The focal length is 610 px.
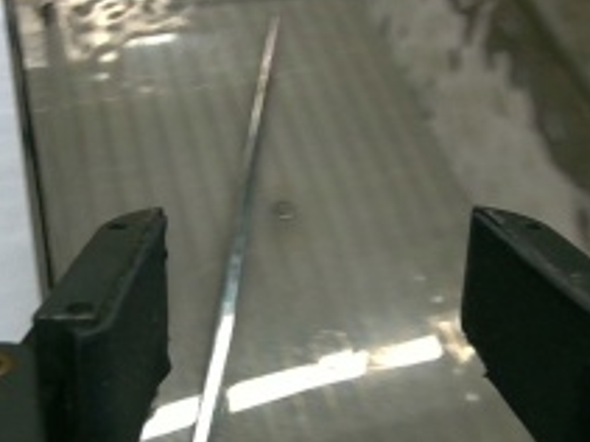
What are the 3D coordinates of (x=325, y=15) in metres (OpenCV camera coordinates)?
(0.014, -0.096, 0.283)

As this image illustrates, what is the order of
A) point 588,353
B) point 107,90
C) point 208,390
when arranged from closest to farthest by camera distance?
1. point 588,353
2. point 208,390
3. point 107,90

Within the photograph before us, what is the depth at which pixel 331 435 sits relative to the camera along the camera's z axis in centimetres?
18.9

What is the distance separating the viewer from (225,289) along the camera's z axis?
0.21 metres

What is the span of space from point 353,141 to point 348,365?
0.303 ft

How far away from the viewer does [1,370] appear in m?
0.06

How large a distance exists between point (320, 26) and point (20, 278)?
0.555 feet

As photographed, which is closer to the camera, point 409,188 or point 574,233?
point 574,233

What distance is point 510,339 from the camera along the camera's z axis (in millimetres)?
93

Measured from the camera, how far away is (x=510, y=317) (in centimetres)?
9.2

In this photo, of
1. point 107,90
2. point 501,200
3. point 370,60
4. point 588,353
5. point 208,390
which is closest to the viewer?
point 588,353

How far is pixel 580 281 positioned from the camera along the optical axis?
81 mm

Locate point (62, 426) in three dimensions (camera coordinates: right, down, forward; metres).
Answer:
(-0.026, 0.023, 0.067)

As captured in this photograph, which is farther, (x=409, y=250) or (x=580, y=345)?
(x=409, y=250)

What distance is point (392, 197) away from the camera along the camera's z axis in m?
0.24

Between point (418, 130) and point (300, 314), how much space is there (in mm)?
98

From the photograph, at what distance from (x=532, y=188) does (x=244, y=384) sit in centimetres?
11.4

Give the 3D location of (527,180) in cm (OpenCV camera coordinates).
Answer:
(7.7, -1.4, 20.6)

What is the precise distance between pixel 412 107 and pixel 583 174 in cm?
9.2

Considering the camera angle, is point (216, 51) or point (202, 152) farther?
point (216, 51)

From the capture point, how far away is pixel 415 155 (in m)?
0.25

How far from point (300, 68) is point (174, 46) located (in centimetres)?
5.6

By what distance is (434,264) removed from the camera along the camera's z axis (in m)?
0.23
